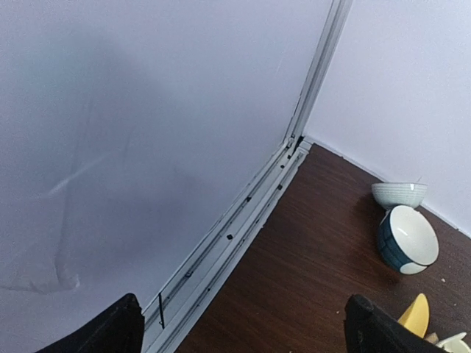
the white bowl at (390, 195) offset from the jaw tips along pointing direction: 0.273 m
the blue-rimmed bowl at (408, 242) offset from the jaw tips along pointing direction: 0.224 m
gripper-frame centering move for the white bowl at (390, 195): right 0.251 m and down 0.085 m
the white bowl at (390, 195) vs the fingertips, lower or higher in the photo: higher
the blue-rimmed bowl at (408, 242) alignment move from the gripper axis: right 0.286 m and down 0.153 m
